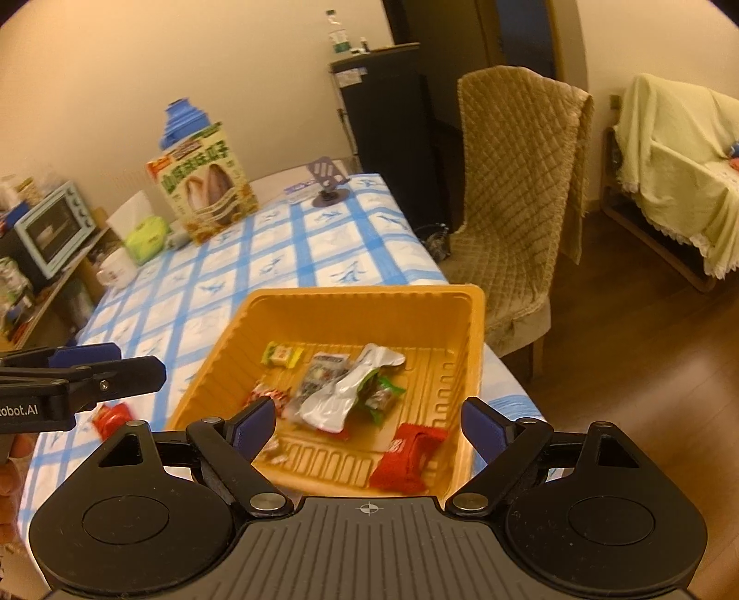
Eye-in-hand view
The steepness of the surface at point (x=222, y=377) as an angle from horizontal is 75°.
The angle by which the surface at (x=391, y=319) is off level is 76°.
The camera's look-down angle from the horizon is 39°.
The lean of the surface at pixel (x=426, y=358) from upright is 88°.
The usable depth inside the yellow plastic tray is 6 centimeters.
